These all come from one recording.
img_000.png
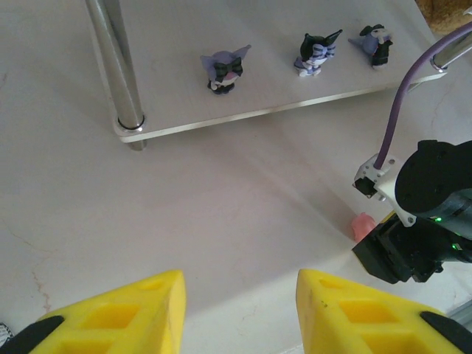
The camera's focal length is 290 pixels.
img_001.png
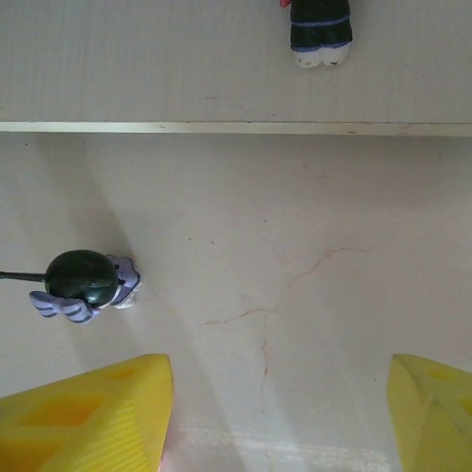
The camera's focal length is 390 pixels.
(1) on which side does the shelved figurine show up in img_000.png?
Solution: Right.
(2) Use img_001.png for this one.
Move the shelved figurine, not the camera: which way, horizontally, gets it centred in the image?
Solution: Right.
